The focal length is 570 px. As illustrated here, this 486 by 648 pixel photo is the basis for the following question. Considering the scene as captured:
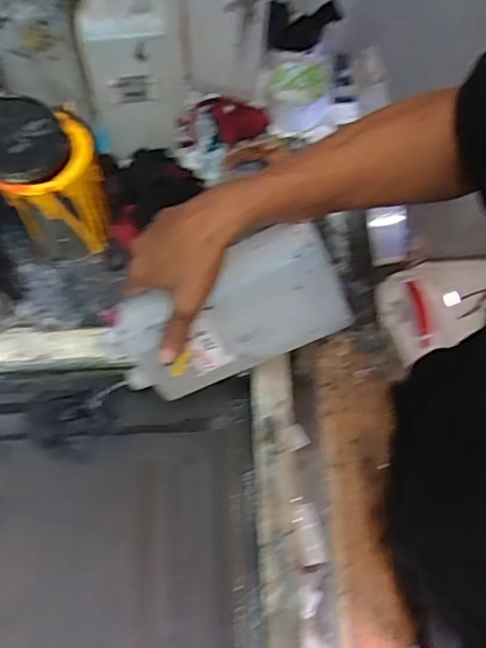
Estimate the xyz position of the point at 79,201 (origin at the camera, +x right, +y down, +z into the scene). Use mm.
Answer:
(-180, -130, 637)

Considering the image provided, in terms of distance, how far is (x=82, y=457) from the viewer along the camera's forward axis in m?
0.567

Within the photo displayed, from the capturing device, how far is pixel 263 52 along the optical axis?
0.782m

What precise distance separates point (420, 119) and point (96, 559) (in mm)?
484

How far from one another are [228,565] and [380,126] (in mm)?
412

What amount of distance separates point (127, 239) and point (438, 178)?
1.234ft

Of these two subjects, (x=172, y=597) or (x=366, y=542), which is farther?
(x=366, y=542)

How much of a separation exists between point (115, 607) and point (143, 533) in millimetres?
74

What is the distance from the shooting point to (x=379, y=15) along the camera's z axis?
1039mm

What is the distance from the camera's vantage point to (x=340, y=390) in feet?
2.184

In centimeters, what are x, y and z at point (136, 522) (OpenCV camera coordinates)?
(-10.7, 20.1, 55.5)

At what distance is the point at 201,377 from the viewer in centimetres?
53.5

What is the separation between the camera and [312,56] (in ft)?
2.660

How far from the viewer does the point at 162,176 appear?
73.0cm

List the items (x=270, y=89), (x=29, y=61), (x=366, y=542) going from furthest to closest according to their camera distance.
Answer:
(x=270, y=89), (x=29, y=61), (x=366, y=542)

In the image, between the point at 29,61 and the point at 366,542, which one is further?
the point at 29,61

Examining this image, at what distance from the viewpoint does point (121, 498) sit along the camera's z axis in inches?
22.05

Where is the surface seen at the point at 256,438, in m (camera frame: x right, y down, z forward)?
(0.013, 0.116, 0.565)

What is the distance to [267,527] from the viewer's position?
1.714 ft

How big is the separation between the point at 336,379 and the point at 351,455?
0.090 metres

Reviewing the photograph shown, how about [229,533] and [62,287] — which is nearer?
[229,533]

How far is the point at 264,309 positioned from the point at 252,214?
8.4 cm

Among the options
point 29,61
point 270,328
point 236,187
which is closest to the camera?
point 236,187
